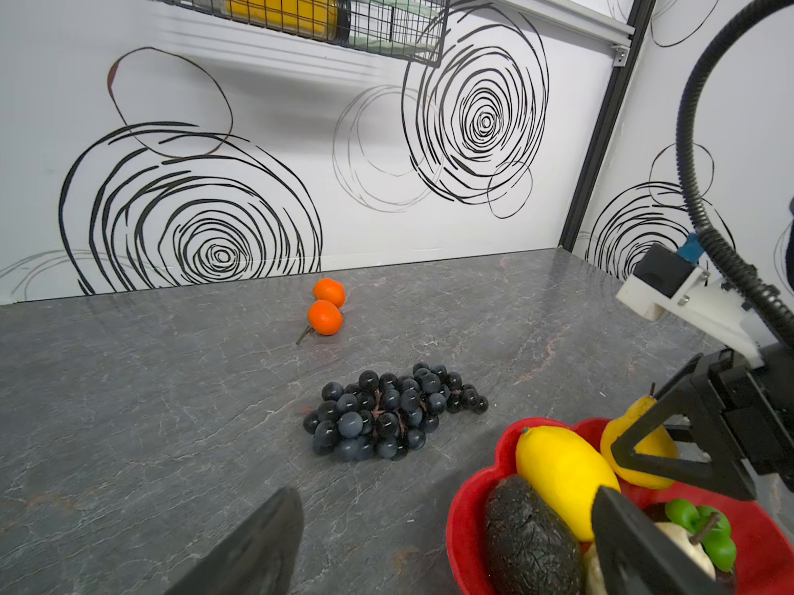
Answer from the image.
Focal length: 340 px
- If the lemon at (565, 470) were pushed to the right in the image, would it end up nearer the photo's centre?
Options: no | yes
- no
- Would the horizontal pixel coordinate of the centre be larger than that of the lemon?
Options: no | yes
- no
